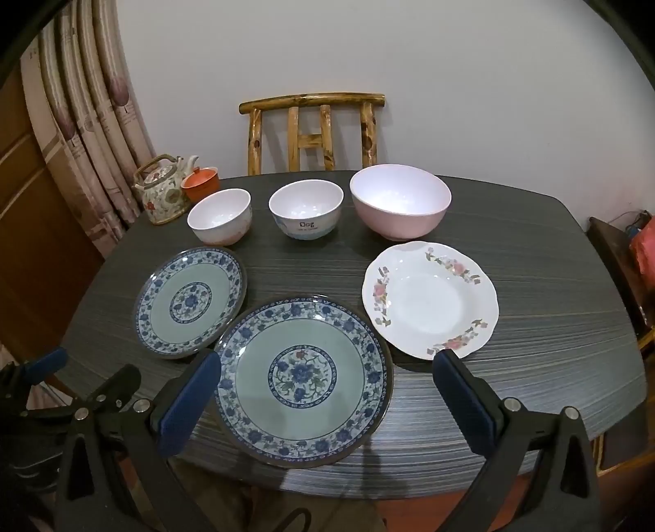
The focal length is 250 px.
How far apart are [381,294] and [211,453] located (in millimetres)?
263

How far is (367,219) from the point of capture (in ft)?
1.100

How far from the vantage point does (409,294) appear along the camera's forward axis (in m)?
0.300

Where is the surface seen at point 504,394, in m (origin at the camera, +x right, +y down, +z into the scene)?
(0.198, 0.131, 0.208)

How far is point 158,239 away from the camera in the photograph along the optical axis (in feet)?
1.431

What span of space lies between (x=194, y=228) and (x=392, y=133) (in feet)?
1.836

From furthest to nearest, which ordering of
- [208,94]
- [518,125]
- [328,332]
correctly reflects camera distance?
1. [208,94]
2. [518,125]
3. [328,332]

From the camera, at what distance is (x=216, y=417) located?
0.665ft

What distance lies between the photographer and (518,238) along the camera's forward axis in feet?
1.192

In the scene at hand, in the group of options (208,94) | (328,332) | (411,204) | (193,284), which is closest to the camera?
(328,332)

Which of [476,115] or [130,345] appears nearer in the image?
[130,345]

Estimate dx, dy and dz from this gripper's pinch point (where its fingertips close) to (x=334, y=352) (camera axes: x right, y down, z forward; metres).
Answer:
(0.007, 0.044, 0.131)

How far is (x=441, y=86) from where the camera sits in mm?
453

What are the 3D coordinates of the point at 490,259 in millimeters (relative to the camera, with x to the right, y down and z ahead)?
(257, -28, 336)

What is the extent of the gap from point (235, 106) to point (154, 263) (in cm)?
52.9

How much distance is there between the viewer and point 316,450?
187mm

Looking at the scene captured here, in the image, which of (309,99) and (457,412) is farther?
(309,99)

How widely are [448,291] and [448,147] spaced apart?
1.681 ft

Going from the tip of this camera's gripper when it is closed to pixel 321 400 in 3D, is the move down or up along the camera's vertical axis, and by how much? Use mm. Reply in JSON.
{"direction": "down", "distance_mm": 84}

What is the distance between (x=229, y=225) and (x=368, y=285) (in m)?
0.217

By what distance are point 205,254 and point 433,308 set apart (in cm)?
33.9

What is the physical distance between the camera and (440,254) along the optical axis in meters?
0.318

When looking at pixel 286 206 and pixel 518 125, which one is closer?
pixel 286 206

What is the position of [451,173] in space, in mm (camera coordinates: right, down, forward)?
(370, -309, 640)

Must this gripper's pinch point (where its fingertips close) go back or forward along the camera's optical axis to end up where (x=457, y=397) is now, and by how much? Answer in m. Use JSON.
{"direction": "back", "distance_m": 0.049}

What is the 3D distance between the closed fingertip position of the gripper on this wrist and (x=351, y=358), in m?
0.135

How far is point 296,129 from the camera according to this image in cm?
58.8
